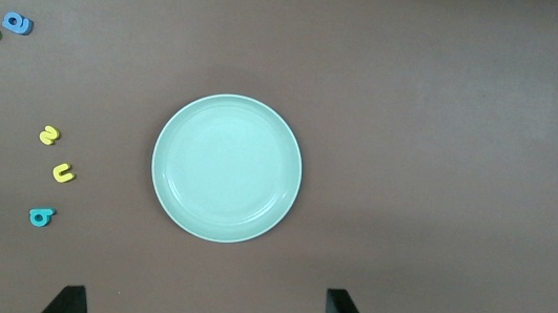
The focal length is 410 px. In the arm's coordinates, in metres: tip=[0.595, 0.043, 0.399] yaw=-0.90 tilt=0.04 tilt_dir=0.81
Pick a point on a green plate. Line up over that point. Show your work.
Green plate: at (226, 155)
Going straight down, the gripper lands at: (228, 171)
Error right in the picture ≈ -0.002 m
Error up in the picture ≈ 0.020 m
Picture right, in the arm's axes = (cos(yaw), sin(yaw)) = (cos(-0.90), sin(-0.90)) = (0.622, -0.783)
Picture up, in the arm's axes = (-sin(yaw), cos(yaw)) = (0.783, 0.622)
Move = error right · picture right + error up · picture up = -0.002 · (0.622, -0.783) + 0.020 · (0.783, 0.622) = (0.014, 0.014) m
Target = tip + move = (0.595, 0.043) + (0.014, 0.014) = (0.609, 0.057) m
Length of the move = √(0.014² + 0.014²) = 0.01980 m
Lined up before the move (within 0.02 m)? 0.01980 < 0.02, so yes
